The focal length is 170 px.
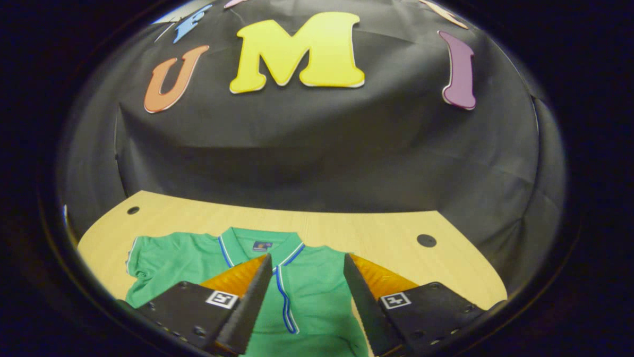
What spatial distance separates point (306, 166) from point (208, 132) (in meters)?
0.302

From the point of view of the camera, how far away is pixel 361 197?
465mm

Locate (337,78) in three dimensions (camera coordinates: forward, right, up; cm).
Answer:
(31.8, 4.8, 25.5)

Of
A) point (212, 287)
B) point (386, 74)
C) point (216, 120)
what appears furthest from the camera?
point (216, 120)

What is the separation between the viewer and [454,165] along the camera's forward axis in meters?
0.369

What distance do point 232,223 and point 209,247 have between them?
0.110 m

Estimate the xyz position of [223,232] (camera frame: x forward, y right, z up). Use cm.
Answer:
(33.0, -21.5, -14.0)

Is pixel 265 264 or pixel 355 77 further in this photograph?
pixel 355 77

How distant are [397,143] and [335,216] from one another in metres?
0.269

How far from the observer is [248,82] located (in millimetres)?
338

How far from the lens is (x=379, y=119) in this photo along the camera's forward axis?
1.156ft

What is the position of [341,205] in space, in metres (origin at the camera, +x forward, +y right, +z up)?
(0.482, 0.072, -0.088)

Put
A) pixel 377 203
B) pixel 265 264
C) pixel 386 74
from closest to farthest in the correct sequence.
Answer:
pixel 265 264
pixel 386 74
pixel 377 203

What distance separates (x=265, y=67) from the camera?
0.322 metres

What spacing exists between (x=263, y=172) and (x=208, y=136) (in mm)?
205

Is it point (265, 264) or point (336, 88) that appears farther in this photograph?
point (336, 88)

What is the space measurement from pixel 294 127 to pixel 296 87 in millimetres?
111

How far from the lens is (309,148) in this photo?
0.404 metres

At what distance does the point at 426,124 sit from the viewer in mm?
338

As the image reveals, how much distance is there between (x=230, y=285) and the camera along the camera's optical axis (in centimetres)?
7.9

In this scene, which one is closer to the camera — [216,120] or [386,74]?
[386,74]

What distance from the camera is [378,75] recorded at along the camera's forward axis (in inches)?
11.73

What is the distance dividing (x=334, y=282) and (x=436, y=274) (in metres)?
0.214
